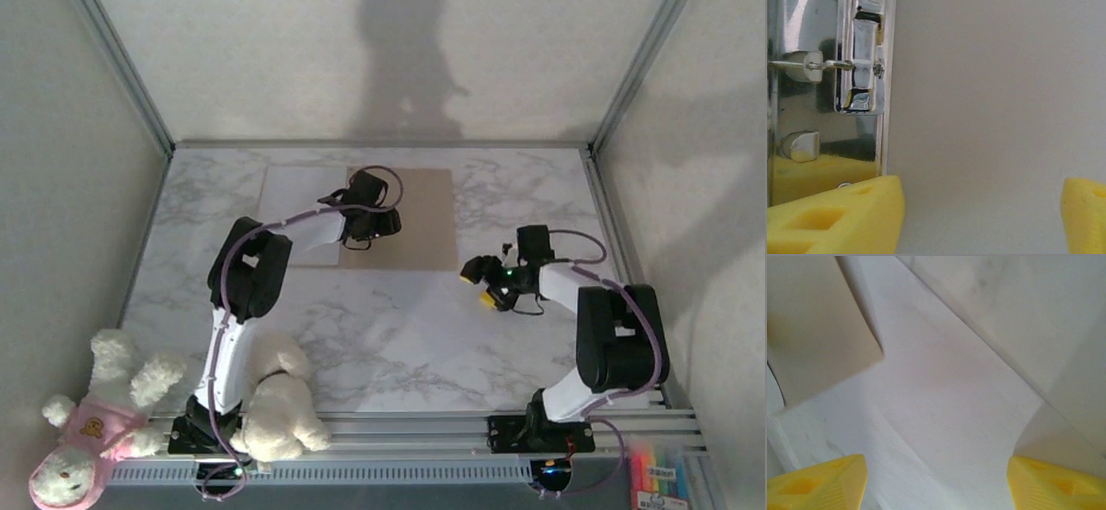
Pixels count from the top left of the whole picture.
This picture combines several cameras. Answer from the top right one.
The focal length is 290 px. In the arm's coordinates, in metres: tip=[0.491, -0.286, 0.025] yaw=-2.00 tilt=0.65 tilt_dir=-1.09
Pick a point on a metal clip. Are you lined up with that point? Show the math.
Metal clip: pixel (853, 35)
Going straight down, the gripper lands at: (973, 185)
Gap right in the image: about -0.039 m
Gap up in the image: about 0.049 m
Image right, in the arm's axes = (cos(yaw), sin(yaw)) = (cos(-2.00), sin(-2.00)) = (-0.416, -0.909)
Image up, in the arm's axes = (-sin(yaw), cos(yaw)) = (0.909, -0.416)
Move = gap right * image right + gap up * image up = -0.039 * (-0.416, -0.909) + 0.049 * (0.909, -0.416) = (0.061, 0.015) m
Target = tip + move = (0.491, -0.286) + (0.061, 0.015) = (0.552, -0.271) m
Distance to move = sqrt(0.061^2 + 0.015^2) = 0.063 m
Lined up (within 0.02 m)? 0.063 >= 0.02, so no
